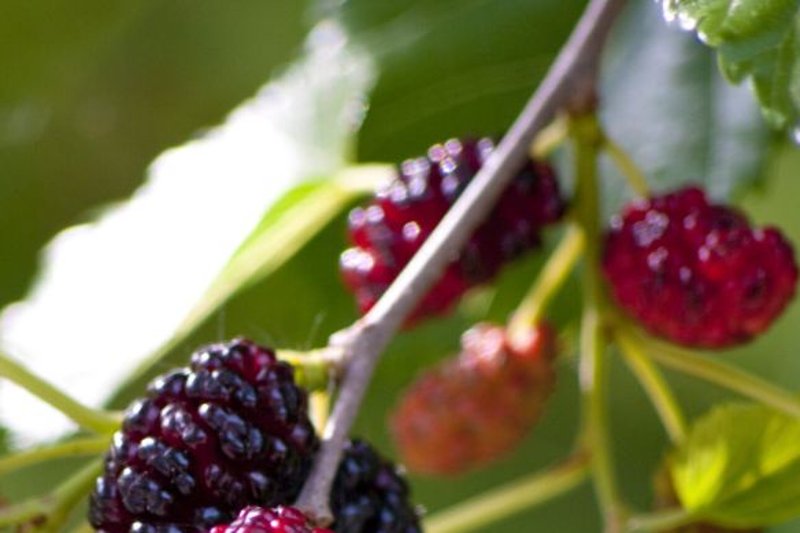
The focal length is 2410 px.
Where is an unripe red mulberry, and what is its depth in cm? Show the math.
Position in the image: (426, 210)
Edges: (341, 266), (555, 178)
Span in pixels = √((555 − 341)² + (266 − 178)²) = 231 px
Actual span ≈ 2.3 cm
Depth = focal length × actual span / span in pixels = 2410 × 2.3 / 231 = 24.0 cm
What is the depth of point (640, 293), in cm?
22.5
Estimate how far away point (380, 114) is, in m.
0.269
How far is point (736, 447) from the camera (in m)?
0.215
